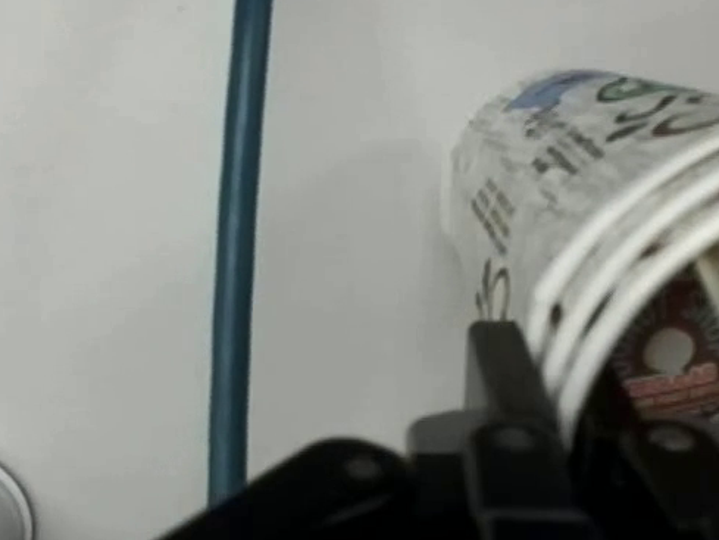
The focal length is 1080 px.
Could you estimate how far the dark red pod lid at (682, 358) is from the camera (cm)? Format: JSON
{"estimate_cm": 20.0}
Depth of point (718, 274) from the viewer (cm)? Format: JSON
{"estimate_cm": 19.0}
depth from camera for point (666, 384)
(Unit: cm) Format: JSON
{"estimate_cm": 20.1}
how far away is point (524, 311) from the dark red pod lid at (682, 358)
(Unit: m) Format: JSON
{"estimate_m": 0.048}
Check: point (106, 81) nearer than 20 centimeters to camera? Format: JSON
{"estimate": false}
